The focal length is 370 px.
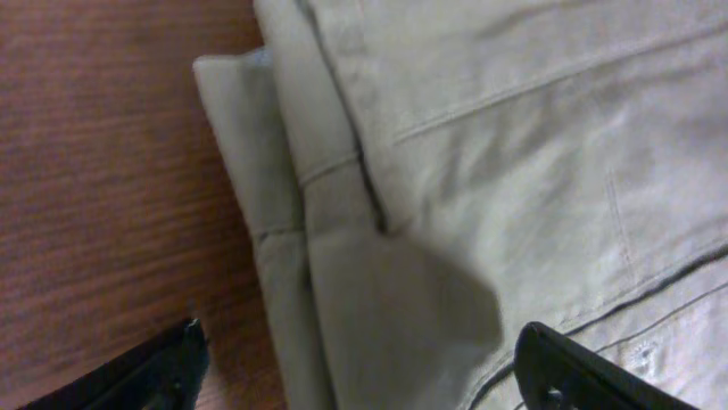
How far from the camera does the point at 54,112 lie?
0.09 metres

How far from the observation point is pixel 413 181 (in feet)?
0.36

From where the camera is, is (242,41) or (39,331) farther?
(242,41)

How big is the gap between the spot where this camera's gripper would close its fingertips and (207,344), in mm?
43

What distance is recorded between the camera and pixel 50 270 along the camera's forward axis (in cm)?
8.8

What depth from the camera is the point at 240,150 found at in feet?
0.33

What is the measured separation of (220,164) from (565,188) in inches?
4.58

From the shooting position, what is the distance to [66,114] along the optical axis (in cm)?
9.1

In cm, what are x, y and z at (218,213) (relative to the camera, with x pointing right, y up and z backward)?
(-4.1, -0.3, -10.6)

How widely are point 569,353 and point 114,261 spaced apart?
108 millimetres

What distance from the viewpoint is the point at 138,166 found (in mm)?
98

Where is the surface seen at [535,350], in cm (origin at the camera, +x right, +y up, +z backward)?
(4.1, -3.4, -8.6)

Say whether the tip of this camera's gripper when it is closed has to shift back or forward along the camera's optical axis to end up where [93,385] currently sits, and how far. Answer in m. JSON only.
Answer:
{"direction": "back", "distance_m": 0.035}

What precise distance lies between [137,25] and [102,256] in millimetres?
62

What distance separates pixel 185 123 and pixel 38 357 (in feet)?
0.22

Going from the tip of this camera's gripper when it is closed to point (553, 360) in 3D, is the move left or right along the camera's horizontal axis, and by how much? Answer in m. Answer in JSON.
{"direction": "right", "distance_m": 0.041}

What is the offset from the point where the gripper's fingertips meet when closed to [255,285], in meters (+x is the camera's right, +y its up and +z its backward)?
(-0.031, 0.011, -0.015)

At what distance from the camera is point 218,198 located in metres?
0.11

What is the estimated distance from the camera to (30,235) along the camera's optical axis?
87 millimetres

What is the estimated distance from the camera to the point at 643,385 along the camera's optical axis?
0.202 feet

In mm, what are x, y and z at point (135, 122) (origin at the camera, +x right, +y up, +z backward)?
(-60, 22, -98)

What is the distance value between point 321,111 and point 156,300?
0.223ft

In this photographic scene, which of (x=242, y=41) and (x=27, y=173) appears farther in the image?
(x=242, y=41)

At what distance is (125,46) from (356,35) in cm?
6.3
